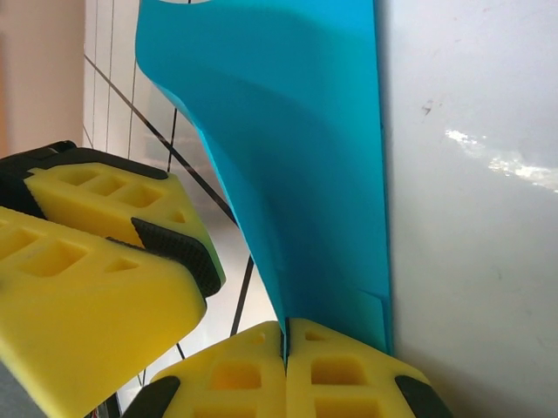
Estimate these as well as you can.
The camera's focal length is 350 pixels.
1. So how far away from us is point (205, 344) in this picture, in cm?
Looks like 16.6 centimeters.
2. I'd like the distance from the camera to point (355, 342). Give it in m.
Around 0.075 meters.
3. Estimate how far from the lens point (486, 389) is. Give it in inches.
2.4 inches or so.
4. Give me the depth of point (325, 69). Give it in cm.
About 8.3 centimeters from the camera.
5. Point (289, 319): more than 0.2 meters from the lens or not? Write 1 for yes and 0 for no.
0
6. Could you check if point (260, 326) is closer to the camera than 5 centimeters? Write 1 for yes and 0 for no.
0
